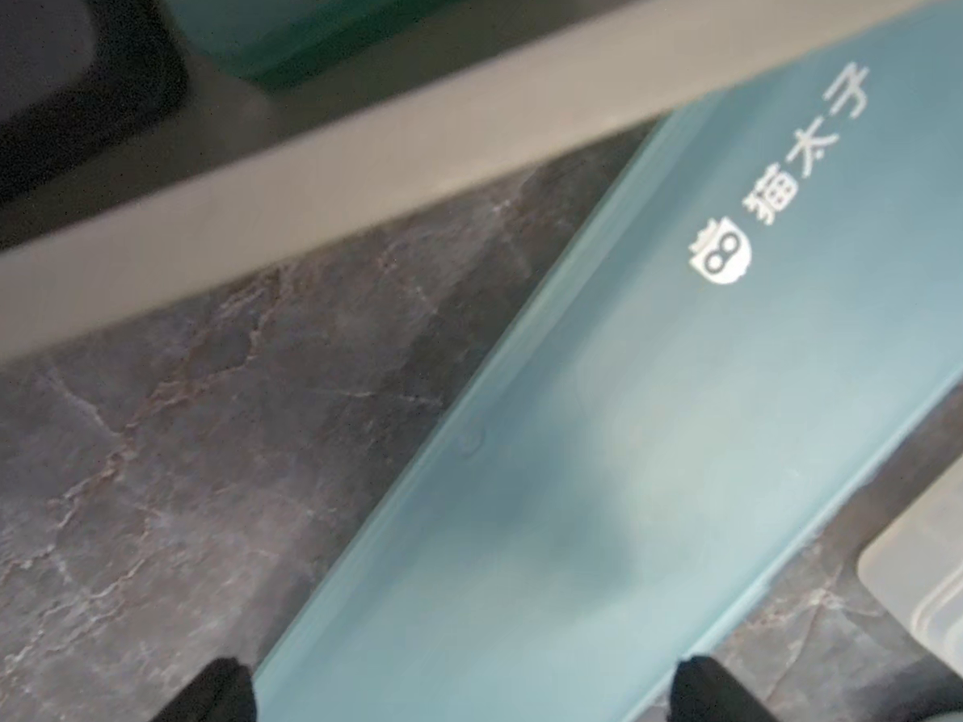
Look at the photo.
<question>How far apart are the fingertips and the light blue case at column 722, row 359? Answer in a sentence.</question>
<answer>The distance from the fingertips to the light blue case at column 722, row 359 is 7.5 centimeters.</answer>
